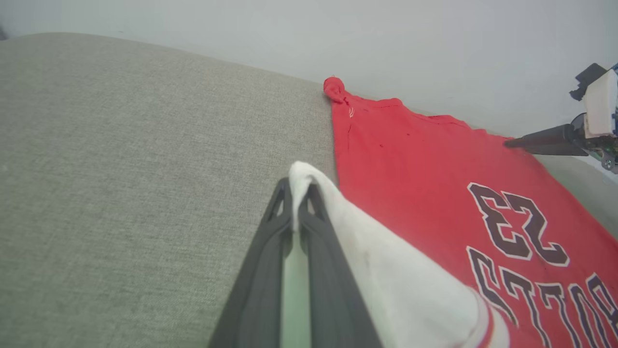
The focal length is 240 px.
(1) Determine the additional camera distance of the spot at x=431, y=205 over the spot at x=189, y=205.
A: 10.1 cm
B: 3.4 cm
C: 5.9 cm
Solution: C
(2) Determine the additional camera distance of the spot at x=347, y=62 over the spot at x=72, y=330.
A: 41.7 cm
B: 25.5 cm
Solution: A
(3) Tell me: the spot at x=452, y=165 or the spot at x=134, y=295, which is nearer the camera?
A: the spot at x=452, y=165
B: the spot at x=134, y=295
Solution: B
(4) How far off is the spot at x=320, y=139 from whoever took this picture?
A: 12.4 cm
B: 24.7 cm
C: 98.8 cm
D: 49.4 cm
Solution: B
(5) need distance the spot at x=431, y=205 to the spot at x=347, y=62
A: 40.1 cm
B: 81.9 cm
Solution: A
